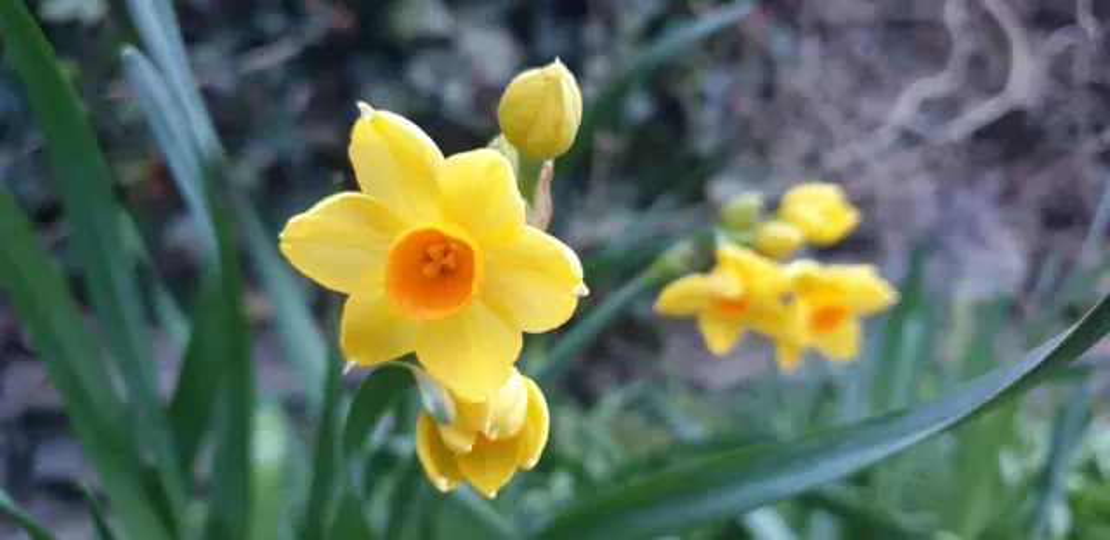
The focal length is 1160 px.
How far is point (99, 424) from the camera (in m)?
0.206
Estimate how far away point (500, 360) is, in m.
0.150
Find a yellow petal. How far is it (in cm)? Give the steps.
Position in the image: (340, 240)
Endpoints: (287, 257), (399, 221)
Size in pixels = sqrt((399 - 287)^2 + (257 - 221)^2) = 118 px
Physical size: about 1.6 cm
Depth = focal length * physical size / size in pixels = 1160 * 1.6 / 118 = 15.7 cm
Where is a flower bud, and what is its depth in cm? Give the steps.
Position in the image: (541, 111)
Endpoints: (531, 155), (554, 61)
Size in pixels = sqrt((554 - 531)^2 + (155 - 61)^2) = 97 px
Physical size: about 1.3 cm
Depth = focal length * physical size / size in pixels = 1160 * 1.3 / 97 = 15.5 cm
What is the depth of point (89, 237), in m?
0.206
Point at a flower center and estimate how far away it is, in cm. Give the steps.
Position in the image: (432, 273)
Endpoints: (385, 289), (479, 257)
Size in pixels = sqrt((479 - 385)^2 + (289 - 257)^2) = 99 px
Physical size: about 1.4 cm
Depth = focal length * physical size / size in pixels = 1160 * 1.4 / 99 = 16.4 cm
